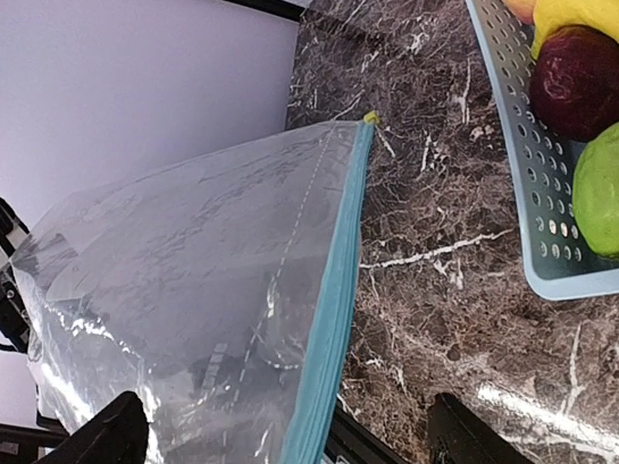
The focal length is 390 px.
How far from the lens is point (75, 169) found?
2.110 ft

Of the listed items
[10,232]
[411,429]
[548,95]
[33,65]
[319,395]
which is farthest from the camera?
[33,65]

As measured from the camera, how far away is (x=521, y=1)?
22.3 centimetres

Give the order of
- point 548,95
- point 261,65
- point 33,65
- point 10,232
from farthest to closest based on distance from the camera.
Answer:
1. point 261,65
2. point 33,65
3. point 10,232
4. point 548,95

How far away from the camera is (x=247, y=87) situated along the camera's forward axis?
78.1 centimetres

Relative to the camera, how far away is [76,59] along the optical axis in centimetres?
62.4

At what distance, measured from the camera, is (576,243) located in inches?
8.35

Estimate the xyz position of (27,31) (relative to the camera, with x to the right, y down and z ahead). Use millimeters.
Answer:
(-568, -408, 569)

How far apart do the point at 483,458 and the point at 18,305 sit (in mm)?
333

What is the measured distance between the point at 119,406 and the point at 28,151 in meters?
0.739

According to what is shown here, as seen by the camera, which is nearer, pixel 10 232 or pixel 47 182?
pixel 10 232

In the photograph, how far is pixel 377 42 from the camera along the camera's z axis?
493mm

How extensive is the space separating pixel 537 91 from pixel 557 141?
0.149 ft

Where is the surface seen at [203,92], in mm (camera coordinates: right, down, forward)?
(-215, -287, 743)

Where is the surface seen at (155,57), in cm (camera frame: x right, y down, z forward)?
(-31.3, -35.7, 69.5)

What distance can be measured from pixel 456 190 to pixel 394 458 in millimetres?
286

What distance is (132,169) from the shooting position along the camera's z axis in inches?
27.24

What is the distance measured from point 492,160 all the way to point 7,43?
86.4 centimetres

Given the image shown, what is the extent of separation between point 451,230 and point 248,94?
0.584 metres

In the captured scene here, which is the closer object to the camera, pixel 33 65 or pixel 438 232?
pixel 438 232

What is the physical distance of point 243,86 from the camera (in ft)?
2.553

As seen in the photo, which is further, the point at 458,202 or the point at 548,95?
the point at 458,202

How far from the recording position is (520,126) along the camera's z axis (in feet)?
0.697
